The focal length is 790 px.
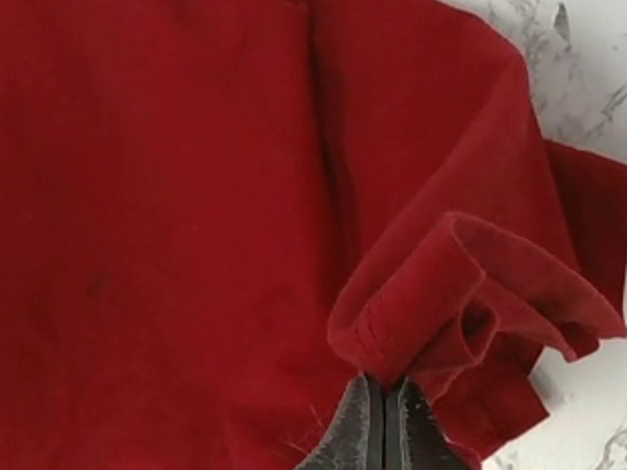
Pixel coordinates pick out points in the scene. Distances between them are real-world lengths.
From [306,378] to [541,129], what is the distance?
0.482 feet

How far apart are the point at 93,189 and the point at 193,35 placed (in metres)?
0.089

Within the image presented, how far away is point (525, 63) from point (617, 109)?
0.134 ft

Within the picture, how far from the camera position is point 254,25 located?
1.121 ft

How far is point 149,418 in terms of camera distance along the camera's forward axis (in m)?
0.389

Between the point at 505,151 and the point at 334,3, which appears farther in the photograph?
the point at 334,3

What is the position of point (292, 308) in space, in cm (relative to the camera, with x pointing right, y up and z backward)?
(-0.9, -3.2, -34.7)

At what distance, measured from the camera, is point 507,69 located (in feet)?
0.976

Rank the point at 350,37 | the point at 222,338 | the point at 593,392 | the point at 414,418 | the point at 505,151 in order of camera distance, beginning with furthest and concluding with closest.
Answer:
the point at 222,338 > the point at 350,37 > the point at 593,392 > the point at 505,151 > the point at 414,418

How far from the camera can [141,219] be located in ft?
1.233

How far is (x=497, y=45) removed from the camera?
0.304 metres

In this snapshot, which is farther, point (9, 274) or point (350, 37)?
point (9, 274)

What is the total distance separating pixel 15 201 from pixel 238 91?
0.128 meters

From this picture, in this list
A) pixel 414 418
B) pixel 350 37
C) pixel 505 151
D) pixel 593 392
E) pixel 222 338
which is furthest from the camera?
pixel 222 338

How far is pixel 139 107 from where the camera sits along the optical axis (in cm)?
36.6

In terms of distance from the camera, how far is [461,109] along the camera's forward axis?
0.313m

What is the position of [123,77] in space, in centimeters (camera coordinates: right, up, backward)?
(-8.4, 7.0, -36.8)

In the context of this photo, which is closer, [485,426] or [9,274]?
[485,426]

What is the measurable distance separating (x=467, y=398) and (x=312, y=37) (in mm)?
168

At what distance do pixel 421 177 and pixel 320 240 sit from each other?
0.051 m

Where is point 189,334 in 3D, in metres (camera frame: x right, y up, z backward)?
(-0.057, -0.047, -0.375)

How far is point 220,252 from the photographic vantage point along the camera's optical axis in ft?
1.181

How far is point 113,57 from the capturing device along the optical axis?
36.9 cm
